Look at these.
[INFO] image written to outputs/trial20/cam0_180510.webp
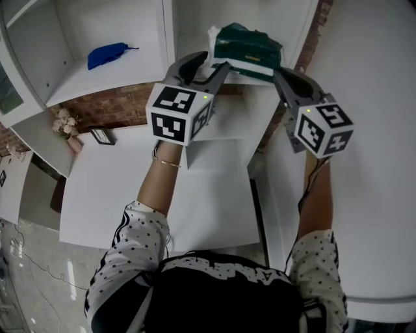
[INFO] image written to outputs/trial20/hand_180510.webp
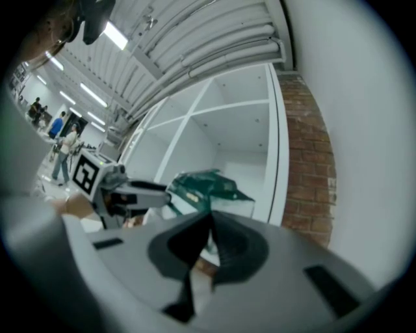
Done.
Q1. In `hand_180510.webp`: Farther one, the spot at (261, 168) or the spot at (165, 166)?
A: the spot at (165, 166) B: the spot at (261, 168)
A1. B

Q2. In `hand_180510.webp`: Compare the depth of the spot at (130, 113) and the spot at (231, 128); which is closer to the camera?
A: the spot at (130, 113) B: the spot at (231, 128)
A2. B

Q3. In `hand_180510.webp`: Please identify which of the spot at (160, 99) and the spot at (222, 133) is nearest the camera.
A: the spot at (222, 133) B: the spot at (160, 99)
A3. A

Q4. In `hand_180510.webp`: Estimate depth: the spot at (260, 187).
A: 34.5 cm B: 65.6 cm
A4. A

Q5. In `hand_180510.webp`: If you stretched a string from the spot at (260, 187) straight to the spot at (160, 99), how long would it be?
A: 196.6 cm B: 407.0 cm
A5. A

